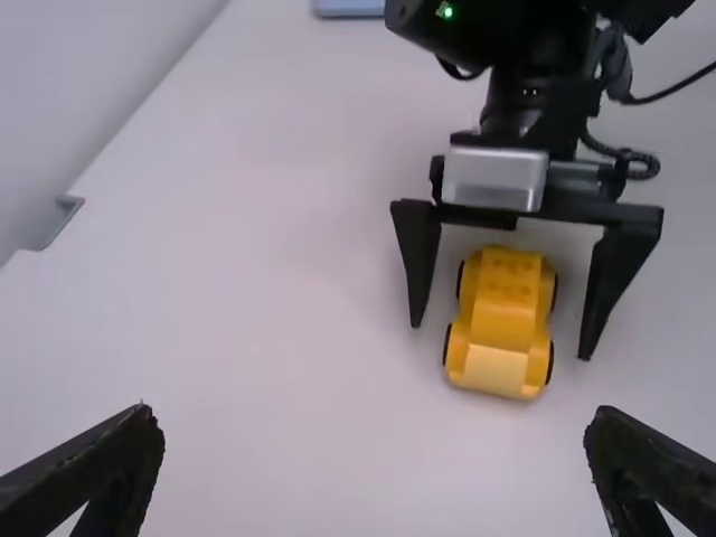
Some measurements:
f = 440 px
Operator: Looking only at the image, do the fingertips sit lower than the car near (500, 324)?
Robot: Yes.
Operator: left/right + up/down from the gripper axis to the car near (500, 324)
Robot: It's 2.8 inches to the right and 2.3 inches down.
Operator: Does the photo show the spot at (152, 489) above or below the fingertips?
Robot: In the photo, the spot at (152, 489) is below the fingertips.
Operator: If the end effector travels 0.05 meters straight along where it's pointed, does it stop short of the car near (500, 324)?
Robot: yes
